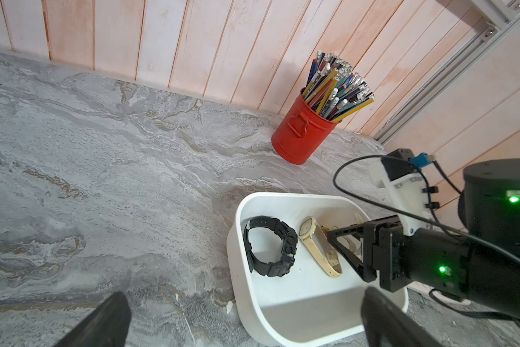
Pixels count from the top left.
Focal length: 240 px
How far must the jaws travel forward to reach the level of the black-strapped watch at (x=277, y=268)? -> 14.3 cm
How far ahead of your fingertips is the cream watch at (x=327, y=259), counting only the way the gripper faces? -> 20.1 cm
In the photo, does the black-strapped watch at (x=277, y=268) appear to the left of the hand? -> No
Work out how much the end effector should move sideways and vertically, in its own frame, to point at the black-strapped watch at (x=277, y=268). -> 4.0 cm to the right; 14.9 cm down
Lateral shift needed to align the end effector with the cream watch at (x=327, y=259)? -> 12.6 cm to the right
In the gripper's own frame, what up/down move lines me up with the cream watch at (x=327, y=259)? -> 19.8 cm down
